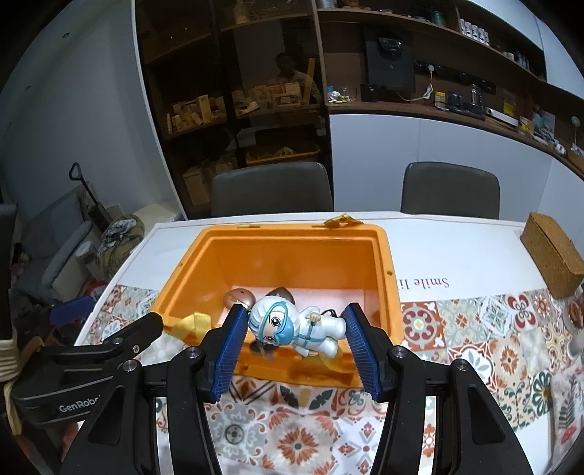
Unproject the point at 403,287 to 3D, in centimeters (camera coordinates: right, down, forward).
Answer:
(20.9, 7.0, 39.9)

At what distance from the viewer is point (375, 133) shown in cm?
78.3

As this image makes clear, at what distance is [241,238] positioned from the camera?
354 mm

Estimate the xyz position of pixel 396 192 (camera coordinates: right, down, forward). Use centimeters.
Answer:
(46.6, -27.4, 94.2)

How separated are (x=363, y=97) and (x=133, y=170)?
1673 mm

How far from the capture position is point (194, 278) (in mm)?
315

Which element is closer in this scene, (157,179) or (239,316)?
(239,316)

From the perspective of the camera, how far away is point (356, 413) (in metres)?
0.245

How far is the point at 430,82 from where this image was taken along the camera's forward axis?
851 mm

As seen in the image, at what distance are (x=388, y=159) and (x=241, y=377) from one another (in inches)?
36.86

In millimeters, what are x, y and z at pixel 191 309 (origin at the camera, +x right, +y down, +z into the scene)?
(-155, 86, 305)

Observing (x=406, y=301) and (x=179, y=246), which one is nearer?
(x=406, y=301)

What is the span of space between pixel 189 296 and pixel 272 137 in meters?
1.179

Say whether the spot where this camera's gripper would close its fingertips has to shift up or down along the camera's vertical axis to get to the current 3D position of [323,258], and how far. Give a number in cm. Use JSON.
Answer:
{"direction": "up", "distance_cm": 2.5}

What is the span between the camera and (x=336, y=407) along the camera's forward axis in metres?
0.257

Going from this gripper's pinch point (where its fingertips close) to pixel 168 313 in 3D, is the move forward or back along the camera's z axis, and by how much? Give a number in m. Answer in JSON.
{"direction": "forward", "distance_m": 0.124}

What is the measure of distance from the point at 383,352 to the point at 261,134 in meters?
1.390

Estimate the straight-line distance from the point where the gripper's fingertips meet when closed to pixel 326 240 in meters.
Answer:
0.212

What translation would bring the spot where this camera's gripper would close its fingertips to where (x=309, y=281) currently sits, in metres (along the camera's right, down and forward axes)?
(0.023, 0.015, 0.265)

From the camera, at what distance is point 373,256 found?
12.44 inches

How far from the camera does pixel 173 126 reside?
93.8 cm

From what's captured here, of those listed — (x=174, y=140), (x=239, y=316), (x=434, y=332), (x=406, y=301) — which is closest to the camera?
(x=239, y=316)

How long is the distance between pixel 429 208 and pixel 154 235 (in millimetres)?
880

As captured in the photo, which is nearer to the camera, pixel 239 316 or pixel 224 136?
pixel 239 316

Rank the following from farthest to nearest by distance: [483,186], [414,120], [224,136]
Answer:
1. [224,136]
2. [414,120]
3. [483,186]

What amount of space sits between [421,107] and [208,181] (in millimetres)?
1212

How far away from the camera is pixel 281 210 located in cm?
67.9
